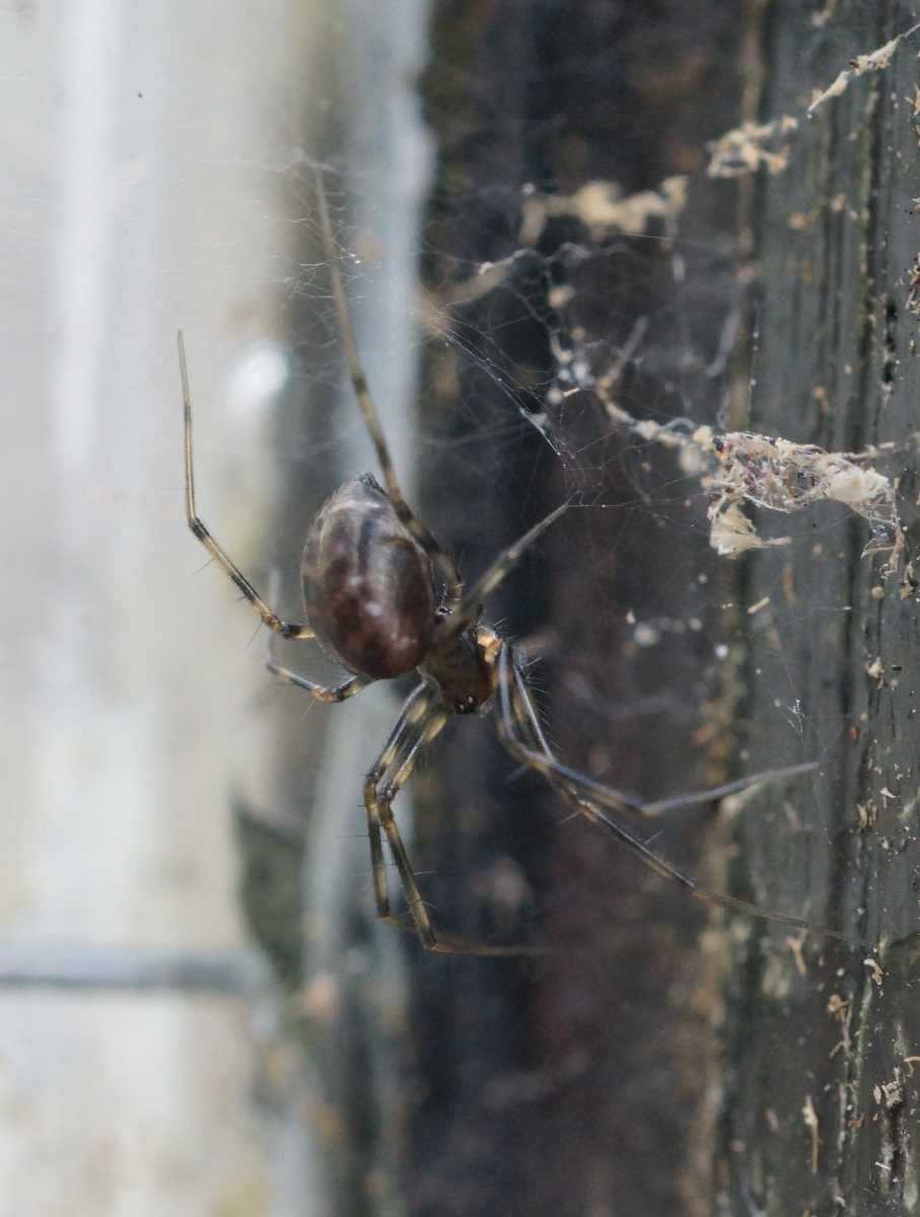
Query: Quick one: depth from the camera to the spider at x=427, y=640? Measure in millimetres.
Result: 28 millimetres
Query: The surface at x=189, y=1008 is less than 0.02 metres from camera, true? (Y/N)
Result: N
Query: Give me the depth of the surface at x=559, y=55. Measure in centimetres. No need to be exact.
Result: 4 centimetres
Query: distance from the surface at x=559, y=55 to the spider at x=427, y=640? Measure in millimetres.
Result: 19 millimetres
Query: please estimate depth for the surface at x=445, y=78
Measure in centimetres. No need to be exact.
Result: 4 centimetres
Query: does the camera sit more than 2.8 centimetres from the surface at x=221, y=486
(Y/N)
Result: Y
